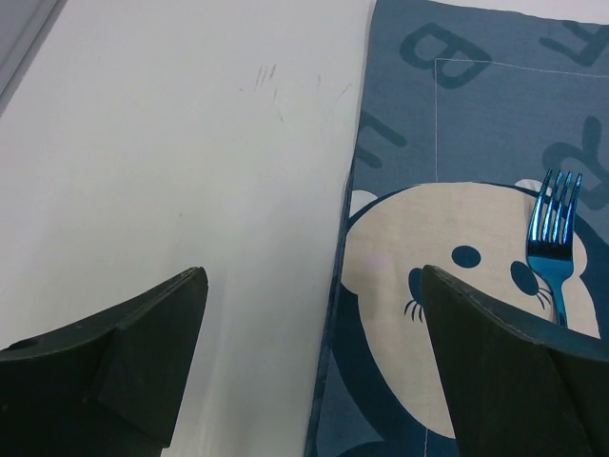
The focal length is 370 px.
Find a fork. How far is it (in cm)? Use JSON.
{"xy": [550, 235], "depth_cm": 20.0}
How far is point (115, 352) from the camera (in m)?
0.083
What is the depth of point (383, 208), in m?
0.207
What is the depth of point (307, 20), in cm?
27.2
